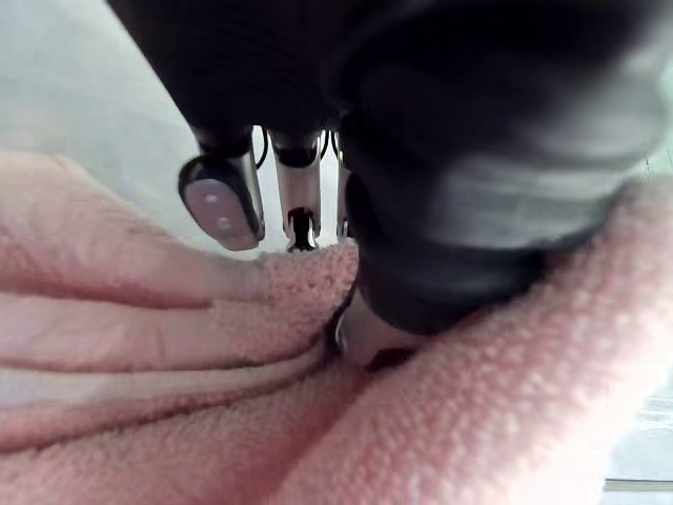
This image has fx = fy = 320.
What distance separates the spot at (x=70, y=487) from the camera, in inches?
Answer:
2.9in
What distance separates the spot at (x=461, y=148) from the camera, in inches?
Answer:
2.0in
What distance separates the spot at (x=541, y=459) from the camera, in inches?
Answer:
2.5in
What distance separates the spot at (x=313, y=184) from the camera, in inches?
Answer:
5.2in
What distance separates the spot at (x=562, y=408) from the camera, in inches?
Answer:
2.4in
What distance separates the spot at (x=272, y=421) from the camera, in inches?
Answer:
3.2in
